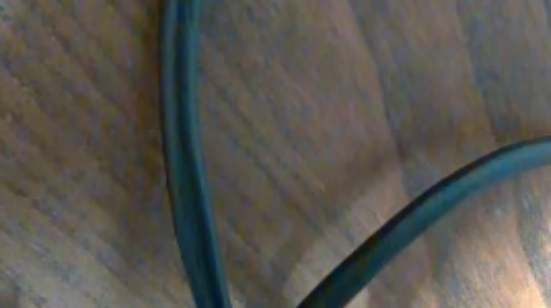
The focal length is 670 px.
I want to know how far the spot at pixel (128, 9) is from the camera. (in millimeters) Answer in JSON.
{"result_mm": 78}
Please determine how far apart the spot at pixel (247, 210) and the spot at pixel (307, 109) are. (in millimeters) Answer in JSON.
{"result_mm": 16}
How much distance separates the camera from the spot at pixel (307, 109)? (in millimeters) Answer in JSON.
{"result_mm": 95}
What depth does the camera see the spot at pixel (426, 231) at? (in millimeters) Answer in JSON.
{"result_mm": 113}
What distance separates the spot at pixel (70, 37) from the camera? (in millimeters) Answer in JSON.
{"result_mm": 76}
